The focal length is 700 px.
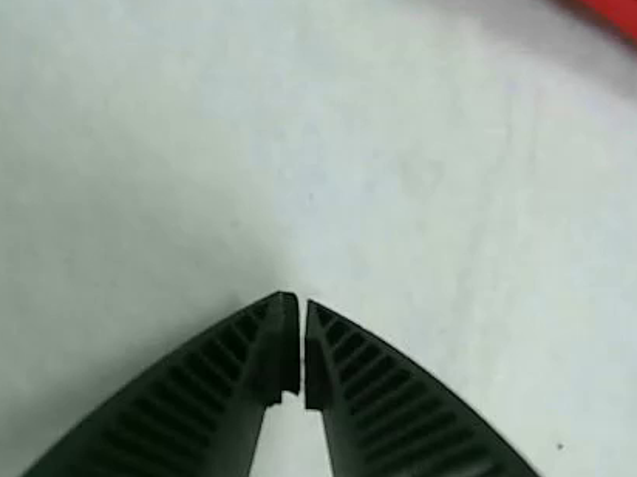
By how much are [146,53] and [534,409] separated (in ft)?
0.331

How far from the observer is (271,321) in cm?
11.7

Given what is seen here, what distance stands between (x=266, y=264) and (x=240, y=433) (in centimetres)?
3.4

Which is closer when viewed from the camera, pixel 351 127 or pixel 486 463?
pixel 486 463

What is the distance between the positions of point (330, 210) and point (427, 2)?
45mm

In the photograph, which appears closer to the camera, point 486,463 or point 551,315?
point 486,463

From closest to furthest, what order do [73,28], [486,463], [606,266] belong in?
[486,463] < [73,28] < [606,266]

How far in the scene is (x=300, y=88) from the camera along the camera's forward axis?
0.421ft

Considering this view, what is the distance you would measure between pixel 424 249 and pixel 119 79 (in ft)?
0.209

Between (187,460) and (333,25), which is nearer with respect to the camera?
(187,460)

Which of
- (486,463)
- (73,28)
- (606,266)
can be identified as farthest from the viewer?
(606,266)

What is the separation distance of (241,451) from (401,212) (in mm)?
53

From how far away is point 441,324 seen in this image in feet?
0.443

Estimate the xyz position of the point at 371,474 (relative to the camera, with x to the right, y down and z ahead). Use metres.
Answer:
(0.007, 0.029, 0.087)

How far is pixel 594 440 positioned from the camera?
0.470 feet

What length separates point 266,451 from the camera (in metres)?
0.128

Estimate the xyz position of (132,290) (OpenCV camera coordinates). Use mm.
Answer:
(-32, 9, 122)

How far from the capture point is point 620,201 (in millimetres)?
144

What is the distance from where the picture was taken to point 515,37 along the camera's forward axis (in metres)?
0.138

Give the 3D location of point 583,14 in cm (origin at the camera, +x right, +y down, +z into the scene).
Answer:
(5.5, -4.6, 14.1)

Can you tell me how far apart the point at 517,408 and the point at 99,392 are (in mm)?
79

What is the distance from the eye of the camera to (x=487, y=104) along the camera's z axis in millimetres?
137

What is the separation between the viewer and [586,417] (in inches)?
5.62
